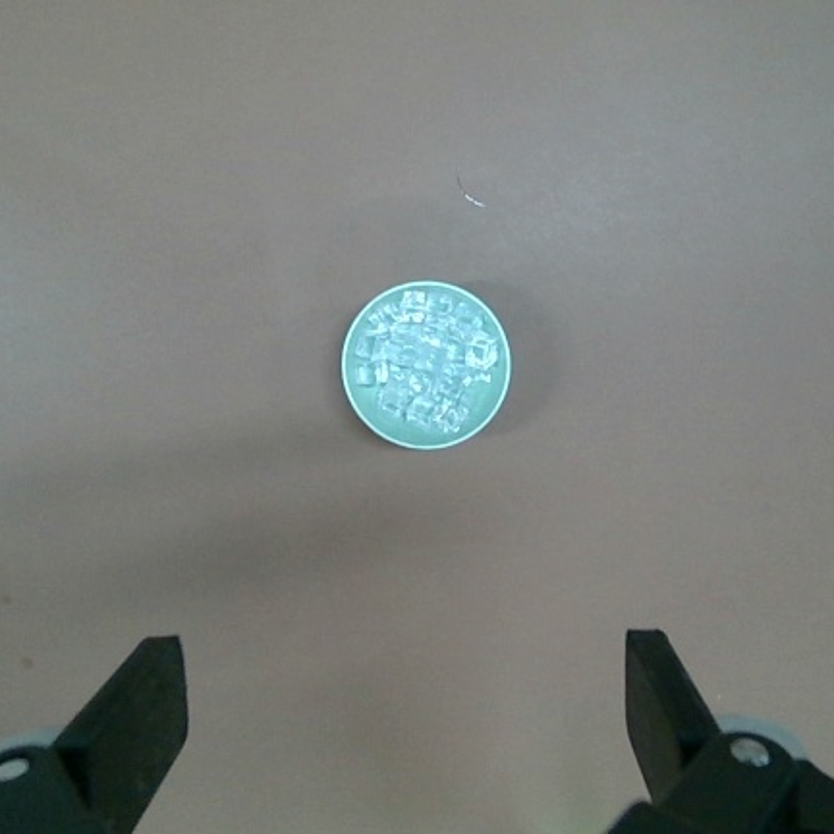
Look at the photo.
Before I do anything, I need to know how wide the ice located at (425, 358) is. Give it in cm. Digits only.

10.5

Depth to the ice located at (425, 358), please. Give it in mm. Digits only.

605

